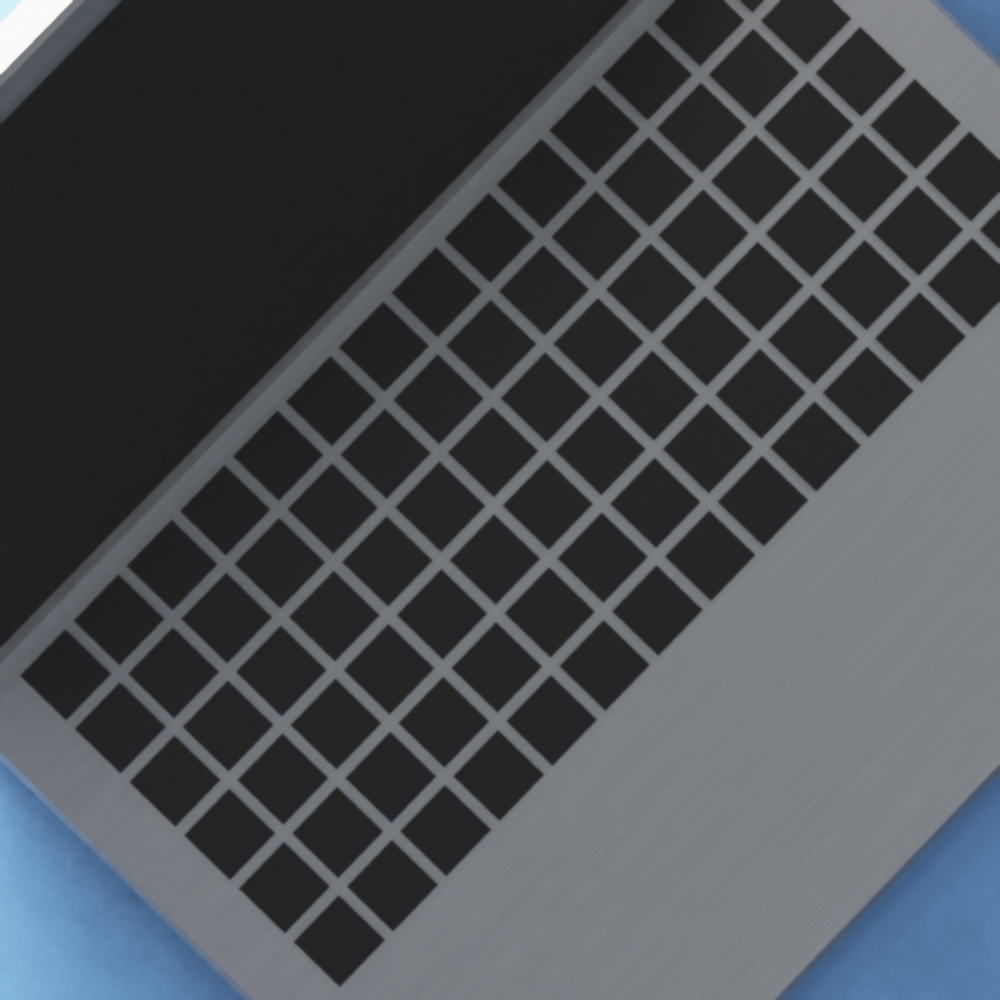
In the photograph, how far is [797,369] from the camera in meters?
0.503

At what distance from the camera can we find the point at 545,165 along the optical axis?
1.652 feet

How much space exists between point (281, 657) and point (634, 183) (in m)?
0.148

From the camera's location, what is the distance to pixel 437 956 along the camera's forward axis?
49.9 cm

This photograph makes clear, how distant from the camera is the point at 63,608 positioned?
502 millimetres

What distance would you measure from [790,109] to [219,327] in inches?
6.17

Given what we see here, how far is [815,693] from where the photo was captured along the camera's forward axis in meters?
0.501

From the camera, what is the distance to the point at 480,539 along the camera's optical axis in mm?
501

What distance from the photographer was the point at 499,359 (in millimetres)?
502

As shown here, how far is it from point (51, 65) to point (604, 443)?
20.5 cm

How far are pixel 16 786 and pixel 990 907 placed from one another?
0.821 feet

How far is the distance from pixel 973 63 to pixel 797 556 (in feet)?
0.433

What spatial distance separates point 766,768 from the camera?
1.643 feet

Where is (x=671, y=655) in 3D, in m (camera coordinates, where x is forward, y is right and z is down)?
(0.501, 0.043, 0.039)

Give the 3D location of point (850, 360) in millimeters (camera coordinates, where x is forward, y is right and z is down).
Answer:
(503, 88, -35)

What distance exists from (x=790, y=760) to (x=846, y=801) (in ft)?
0.057

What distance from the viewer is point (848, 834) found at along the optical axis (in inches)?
19.69

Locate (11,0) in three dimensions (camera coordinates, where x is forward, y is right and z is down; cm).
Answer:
(51.8, -12.6, -12.9)
